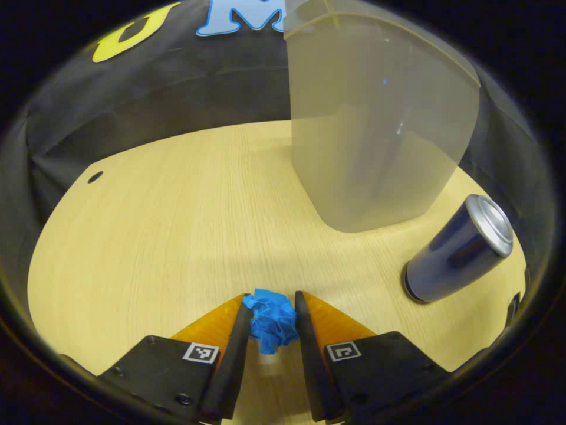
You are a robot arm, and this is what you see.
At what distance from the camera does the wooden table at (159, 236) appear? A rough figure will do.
About 19 cm.
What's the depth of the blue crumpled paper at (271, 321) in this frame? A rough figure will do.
Looks like 11 cm.
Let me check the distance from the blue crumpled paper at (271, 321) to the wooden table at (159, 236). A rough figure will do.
~17 cm
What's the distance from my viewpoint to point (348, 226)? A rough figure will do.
I'd say 19 cm.
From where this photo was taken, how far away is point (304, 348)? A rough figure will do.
About 7 cm from the camera.
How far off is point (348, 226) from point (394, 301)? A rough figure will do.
Estimated: 10 cm.
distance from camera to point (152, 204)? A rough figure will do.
I'd estimate 23 cm.
